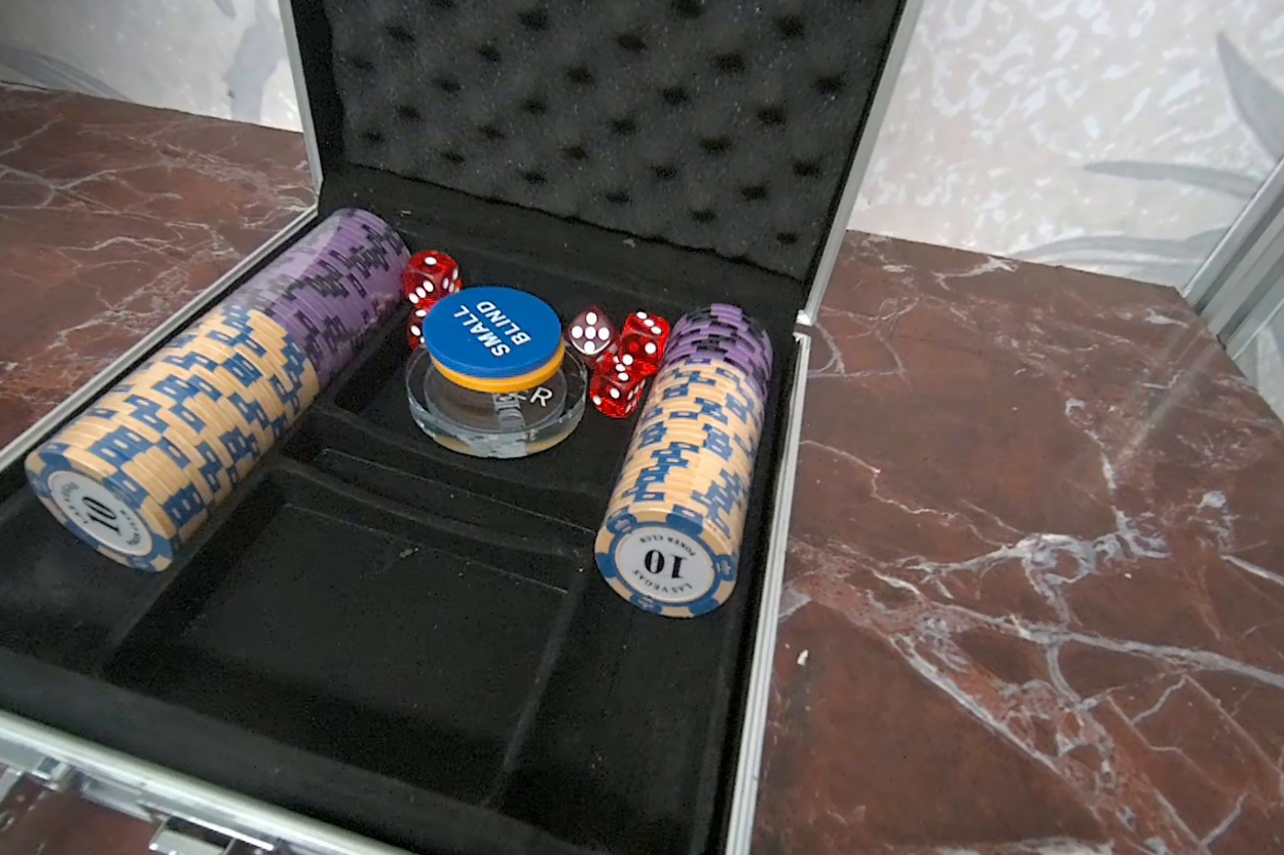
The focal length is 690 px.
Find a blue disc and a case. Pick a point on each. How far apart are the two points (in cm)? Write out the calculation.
Blue disc: pixel (487, 329), depth ≈ 24.7 cm
Case: pixel (597, 64), depth ≈ 23.9 cm
Gap in the image plane ≈ 9.2 cm
Depth gap = 24.7 − 23.9 = 0.8 cm
Straight-line distance = √(gap in the image plane² + depth gap²) = √(9.2² + 0.8²) = 9.2 cm
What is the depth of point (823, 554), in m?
0.239
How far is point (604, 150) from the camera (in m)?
0.258
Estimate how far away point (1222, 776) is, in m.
0.202
